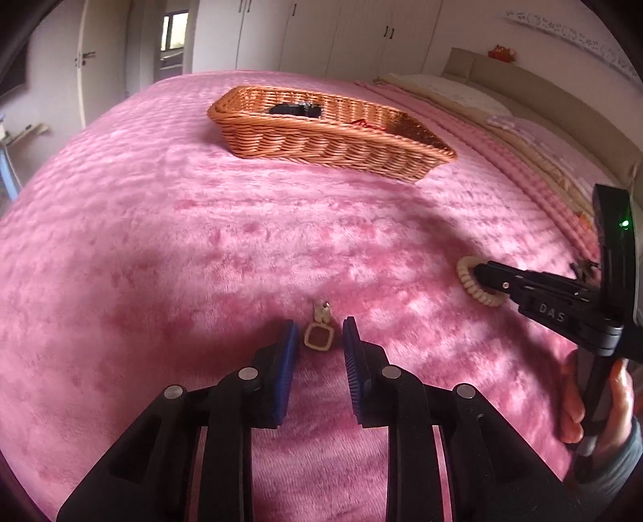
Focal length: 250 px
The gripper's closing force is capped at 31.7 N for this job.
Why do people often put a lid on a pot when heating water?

A lid traps heat and steam, so the water boils sooner.

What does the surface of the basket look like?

It has a woven wicker texture.

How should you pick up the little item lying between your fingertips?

Gently, with a light pinch

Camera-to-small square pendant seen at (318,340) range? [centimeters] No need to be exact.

12 cm

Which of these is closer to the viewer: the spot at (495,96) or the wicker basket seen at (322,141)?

The wicker basket seen at (322,141)

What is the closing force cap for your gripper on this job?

31.7 N

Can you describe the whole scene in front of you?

A bedroom is in view, with a bed covered by a fluffy pink blanket and a wicker basket holding a few small items on top. A small square pendant lies on the blanket near my gripper, and a hand on the right holds another black gripper with a cream-coloured ring near its tips. White cabinets and an open door are in the background.

